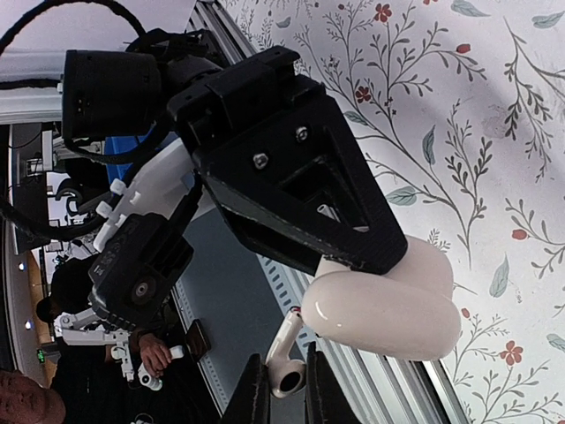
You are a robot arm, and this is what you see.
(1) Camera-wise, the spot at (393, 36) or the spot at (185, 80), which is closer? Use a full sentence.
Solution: Measured from the camera, the closer of the spot at (393, 36) and the spot at (185, 80) is the spot at (185, 80).
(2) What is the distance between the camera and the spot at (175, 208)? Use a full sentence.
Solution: The picture puts the spot at (175, 208) at a depth of 0.143 m.
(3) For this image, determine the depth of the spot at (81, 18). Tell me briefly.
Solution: The depth of the spot at (81, 18) is 0.404 m.
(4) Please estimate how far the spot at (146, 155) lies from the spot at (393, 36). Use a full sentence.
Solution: The distance from the spot at (146, 155) to the spot at (393, 36) is 0.207 m.
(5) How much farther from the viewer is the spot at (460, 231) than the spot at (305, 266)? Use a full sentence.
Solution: With the spot at (305, 266) set to zero depth, the spot at (460, 231) sits at 0.057 m.
